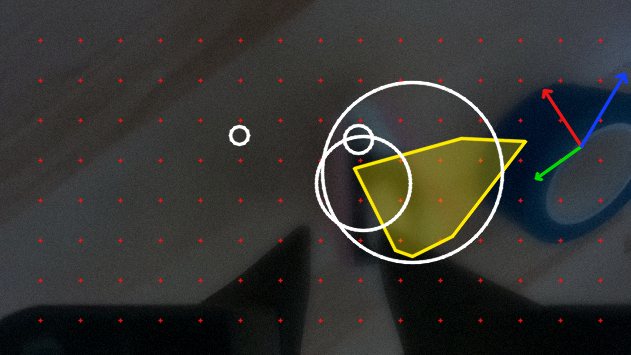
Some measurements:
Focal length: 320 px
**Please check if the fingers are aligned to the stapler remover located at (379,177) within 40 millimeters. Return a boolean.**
true

